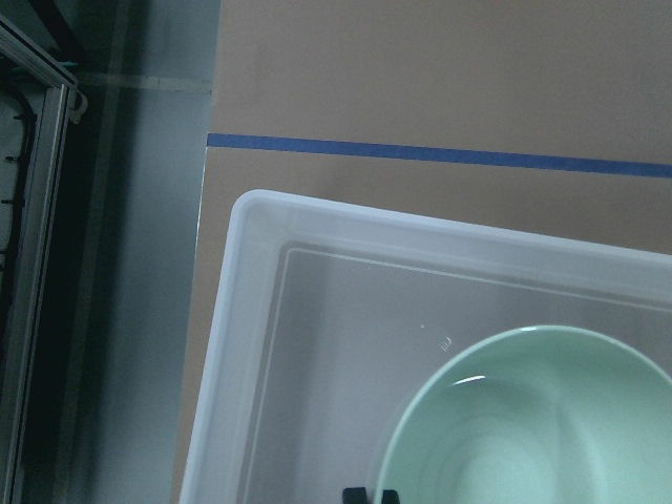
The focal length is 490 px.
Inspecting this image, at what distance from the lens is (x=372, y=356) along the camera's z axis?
0.328m

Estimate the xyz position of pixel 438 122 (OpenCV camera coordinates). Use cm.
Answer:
(7.3, -9.4, 34.8)

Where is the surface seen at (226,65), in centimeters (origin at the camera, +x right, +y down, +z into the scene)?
(-8.1, -13.9, 35.8)

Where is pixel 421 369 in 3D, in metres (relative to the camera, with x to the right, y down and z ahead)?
(0.057, 0.076, 0.326)

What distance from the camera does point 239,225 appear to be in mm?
243

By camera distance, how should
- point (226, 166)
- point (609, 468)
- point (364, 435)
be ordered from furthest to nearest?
point (226, 166) → point (364, 435) → point (609, 468)

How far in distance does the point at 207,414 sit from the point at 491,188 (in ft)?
0.773

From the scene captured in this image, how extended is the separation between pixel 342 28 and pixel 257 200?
0.603ft

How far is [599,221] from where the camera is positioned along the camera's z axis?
13.22 inches

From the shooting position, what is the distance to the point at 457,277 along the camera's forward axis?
333 millimetres

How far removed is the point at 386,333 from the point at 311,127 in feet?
0.508

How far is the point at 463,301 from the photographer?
331 millimetres

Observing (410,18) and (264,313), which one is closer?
(264,313)

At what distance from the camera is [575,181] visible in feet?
1.115

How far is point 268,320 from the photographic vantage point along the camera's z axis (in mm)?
331

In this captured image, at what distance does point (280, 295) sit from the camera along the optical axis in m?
0.334

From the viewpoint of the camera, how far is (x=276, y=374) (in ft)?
1.077

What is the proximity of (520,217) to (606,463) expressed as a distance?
172 millimetres

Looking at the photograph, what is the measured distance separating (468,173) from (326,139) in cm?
10.4

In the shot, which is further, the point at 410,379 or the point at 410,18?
the point at 410,18

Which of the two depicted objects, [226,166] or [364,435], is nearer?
[364,435]

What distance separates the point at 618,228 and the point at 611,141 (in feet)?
0.204

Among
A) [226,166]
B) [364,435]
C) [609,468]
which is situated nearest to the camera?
[609,468]
